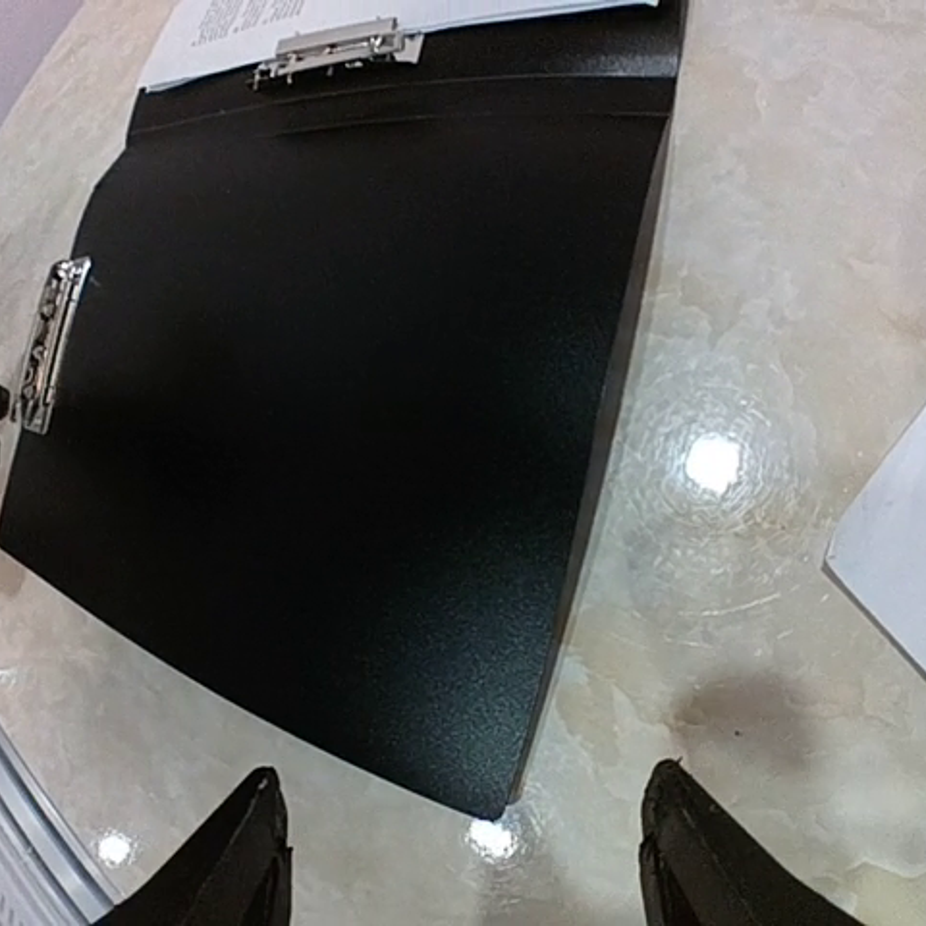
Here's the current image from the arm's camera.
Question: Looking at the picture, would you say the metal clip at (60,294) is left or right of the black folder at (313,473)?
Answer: Left.

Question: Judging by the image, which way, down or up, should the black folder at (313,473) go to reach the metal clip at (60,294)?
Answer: Up.

